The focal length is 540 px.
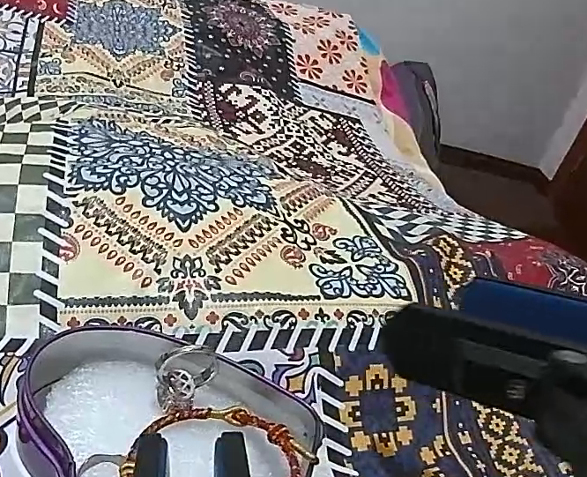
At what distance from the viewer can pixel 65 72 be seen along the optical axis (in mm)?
495

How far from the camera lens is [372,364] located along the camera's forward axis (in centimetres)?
24.0

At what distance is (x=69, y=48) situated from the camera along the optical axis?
0.516 m

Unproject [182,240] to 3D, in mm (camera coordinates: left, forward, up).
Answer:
(49, 238, 0)

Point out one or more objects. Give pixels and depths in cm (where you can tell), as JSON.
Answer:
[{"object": "ring", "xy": [184, 375]}, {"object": "heart-shaped box", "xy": [55, 451], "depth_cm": 13.3}]

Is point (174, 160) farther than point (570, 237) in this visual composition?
No

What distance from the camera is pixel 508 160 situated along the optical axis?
2176 mm

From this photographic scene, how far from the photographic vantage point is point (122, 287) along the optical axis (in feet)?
0.712

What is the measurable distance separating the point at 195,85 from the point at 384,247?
36.0cm

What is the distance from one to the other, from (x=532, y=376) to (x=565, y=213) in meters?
2.247

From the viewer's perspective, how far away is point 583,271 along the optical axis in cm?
35.5

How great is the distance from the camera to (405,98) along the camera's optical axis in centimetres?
157.4

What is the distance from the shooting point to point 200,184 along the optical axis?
27.3 centimetres

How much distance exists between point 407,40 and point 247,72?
3.987 feet

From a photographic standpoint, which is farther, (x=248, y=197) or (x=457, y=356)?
(x=248, y=197)

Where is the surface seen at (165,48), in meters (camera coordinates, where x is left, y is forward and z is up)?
(0.139, 0.588, 0.223)

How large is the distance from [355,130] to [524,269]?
0.377 m
